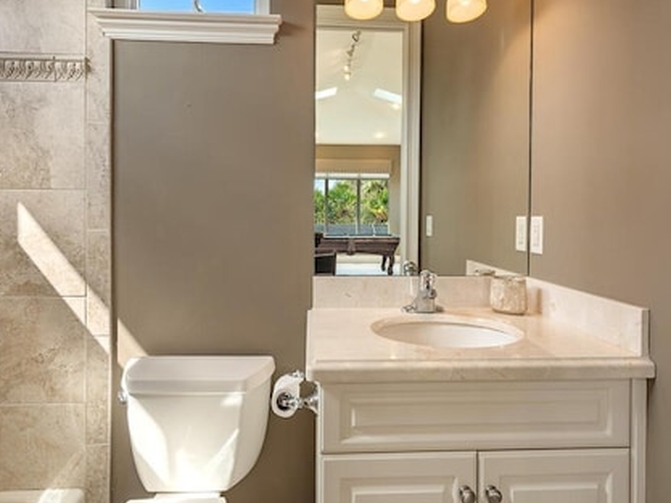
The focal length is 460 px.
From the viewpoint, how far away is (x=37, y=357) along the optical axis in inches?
60.9

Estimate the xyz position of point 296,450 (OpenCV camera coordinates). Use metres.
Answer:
(-0.13, 0.68, 1.62)

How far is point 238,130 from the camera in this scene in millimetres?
1518

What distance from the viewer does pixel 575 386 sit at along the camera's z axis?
3.42ft

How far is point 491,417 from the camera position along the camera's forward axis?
105 centimetres

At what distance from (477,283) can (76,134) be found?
4.76 ft

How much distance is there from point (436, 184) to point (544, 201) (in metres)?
0.37

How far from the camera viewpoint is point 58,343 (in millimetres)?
1551

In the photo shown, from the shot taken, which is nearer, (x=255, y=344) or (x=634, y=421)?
(x=634, y=421)

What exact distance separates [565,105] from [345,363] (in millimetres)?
950

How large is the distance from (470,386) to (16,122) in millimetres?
1589

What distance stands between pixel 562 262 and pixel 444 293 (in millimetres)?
420

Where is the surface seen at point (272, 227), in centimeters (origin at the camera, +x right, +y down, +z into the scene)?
(-21, -9, 155)

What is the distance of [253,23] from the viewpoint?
146 cm

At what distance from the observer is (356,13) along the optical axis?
59.9 inches

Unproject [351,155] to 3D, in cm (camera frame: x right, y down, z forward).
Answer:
(6, -34, 158)

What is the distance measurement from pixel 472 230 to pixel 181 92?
111 centimetres

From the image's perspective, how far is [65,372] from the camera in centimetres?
156

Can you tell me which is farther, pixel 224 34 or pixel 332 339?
pixel 224 34

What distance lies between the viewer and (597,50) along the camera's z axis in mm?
1122
